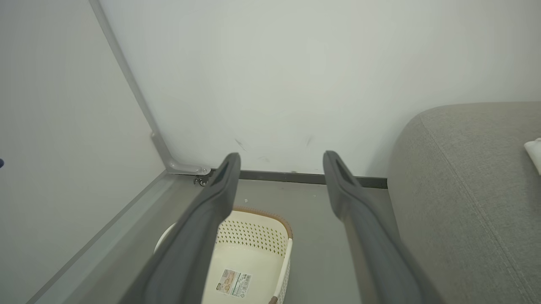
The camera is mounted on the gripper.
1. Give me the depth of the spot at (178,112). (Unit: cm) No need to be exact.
Looks like 76 centimeters.
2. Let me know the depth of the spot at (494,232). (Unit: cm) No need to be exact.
I'd estimate 22 centimeters.
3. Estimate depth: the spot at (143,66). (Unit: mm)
That's 687 millimeters.
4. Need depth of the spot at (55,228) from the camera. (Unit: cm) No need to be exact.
I'd say 52 centimeters.
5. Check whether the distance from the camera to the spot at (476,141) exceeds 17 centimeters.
Yes
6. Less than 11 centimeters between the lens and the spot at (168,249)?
Yes
